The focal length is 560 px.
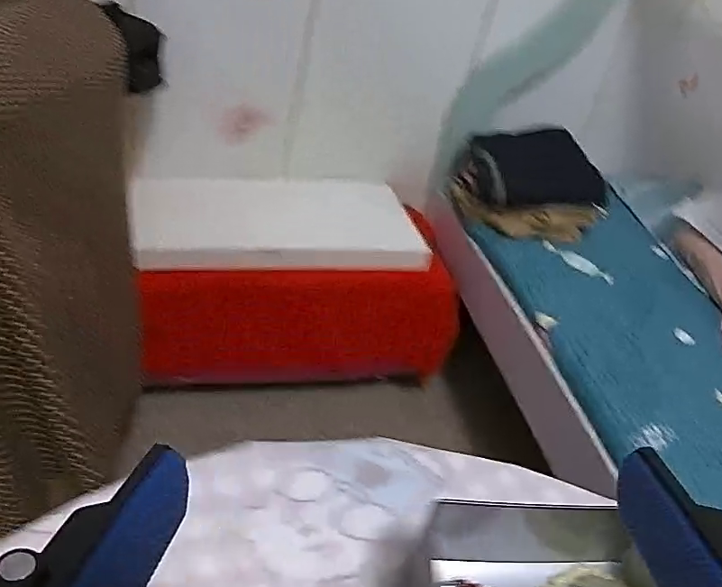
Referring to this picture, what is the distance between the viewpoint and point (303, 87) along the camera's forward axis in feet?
3.894

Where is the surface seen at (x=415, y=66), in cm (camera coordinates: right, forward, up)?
(12.0, 120.9, 52.8)

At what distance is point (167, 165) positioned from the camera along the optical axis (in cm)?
122.2

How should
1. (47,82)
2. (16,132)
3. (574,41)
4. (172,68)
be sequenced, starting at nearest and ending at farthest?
1. (16,132)
2. (47,82)
3. (172,68)
4. (574,41)

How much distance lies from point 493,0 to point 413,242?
0.603m

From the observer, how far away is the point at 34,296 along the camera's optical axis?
1.663 ft

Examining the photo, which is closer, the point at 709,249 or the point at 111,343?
the point at 111,343

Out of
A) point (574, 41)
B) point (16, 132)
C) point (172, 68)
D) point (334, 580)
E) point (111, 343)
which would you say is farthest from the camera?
point (574, 41)

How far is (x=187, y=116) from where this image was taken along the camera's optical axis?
3.822 feet

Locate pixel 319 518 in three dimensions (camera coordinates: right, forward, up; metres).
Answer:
(-0.025, 0.300, -0.129)

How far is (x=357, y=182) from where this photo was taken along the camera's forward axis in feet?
4.470

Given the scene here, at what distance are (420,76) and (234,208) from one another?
527 millimetres

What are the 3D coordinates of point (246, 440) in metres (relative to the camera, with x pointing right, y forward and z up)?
(-0.252, 1.162, -0.318)

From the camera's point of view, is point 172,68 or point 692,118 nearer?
point 172,68

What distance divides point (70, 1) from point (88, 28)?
6.2 centimetres

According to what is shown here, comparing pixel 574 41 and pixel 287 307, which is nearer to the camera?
pixel 287 307

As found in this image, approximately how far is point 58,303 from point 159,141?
2.310 ft

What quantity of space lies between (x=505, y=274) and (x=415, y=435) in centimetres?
43.5

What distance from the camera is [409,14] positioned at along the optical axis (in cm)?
112.6

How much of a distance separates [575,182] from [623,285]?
0.258 metres

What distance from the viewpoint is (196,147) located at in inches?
47.84

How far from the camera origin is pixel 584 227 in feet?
4.195

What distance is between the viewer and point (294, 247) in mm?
1088
